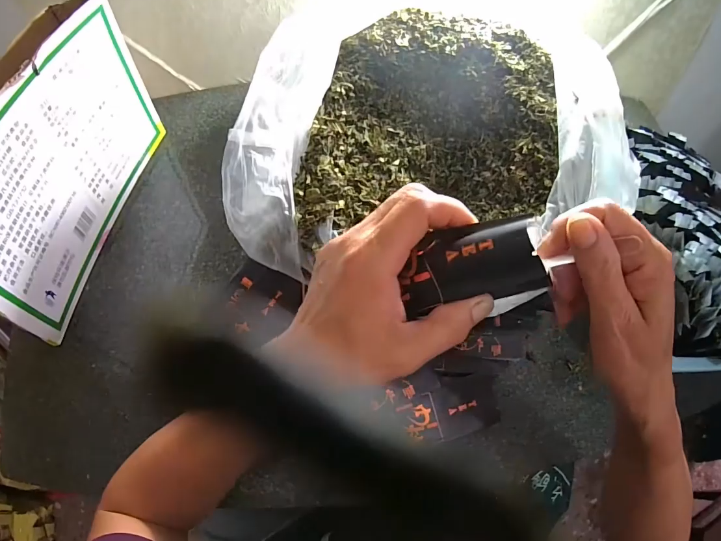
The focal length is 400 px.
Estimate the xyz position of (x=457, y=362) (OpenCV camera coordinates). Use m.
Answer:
(0.098, 0.091, 0.383)

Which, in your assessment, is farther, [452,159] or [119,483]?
[452,159]

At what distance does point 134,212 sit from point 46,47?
258 millimetres

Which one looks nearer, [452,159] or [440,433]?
[440,433]

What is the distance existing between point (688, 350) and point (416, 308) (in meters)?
0.29

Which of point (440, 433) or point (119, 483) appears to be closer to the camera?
point (119, 483)

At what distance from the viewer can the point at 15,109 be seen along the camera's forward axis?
9.46 inches

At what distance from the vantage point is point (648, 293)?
0.16 meters

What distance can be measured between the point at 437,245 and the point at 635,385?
13.7cm

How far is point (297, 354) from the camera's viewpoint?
22.3 centimetres

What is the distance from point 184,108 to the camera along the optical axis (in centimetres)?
55.4

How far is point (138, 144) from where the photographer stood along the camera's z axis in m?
0.46

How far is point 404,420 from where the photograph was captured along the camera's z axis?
35.7cm

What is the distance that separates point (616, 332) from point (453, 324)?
0.284ft

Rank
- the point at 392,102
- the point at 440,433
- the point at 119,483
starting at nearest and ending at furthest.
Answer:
the point at 119,483, the point at 440,433, the point at 392,102

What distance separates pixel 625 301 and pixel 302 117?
29.1 cm

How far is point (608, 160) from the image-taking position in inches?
11.90

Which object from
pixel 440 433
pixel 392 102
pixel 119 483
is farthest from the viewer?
pixel 392 102

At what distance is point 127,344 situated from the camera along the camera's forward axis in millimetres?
379

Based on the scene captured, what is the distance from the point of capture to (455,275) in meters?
0.21

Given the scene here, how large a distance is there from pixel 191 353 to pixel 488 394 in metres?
0.30

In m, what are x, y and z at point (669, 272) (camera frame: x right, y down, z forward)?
(0.159, 0.000, 0.159)

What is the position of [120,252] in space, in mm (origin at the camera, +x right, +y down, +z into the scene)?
(-299, -24, 434)
